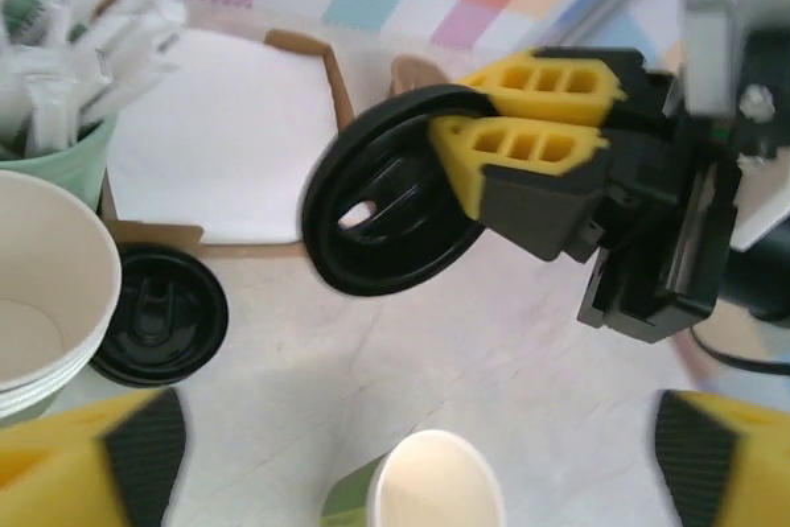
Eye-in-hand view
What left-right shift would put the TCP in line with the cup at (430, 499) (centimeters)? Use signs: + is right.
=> 1.0
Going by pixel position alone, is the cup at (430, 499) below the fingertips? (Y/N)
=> Y.
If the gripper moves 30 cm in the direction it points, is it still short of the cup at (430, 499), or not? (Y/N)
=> N.
